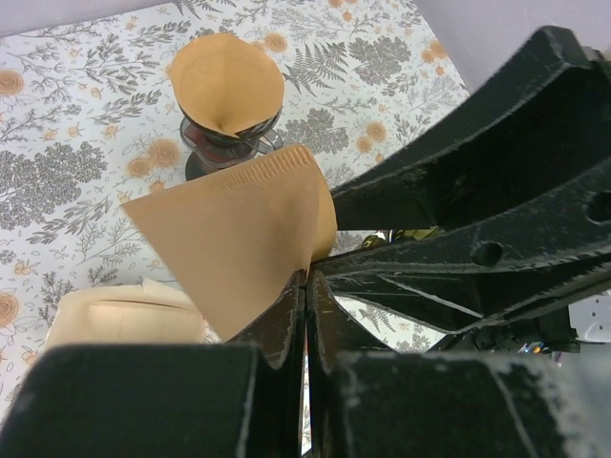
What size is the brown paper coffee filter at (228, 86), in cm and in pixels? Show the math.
Real size ≈ 10.0 cm
Edges: (203, 37), (249, 127)
Apparent size = √((249 − 203)² + (127 − 37)²) = 101 px
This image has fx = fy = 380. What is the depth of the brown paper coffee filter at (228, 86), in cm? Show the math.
Distance from the camera = focal length × real size ÷ apparent size = 380 × 10.0 ÷ 101 = 37.6 cm
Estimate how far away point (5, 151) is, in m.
0.479
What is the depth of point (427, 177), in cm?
14.9
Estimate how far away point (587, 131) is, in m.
0.114
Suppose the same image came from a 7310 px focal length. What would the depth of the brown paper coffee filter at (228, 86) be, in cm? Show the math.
Distance from the camera = focal length × real size ÷ apparent size = 7310 × 10.0 ÷ 101 = 723.8 cm
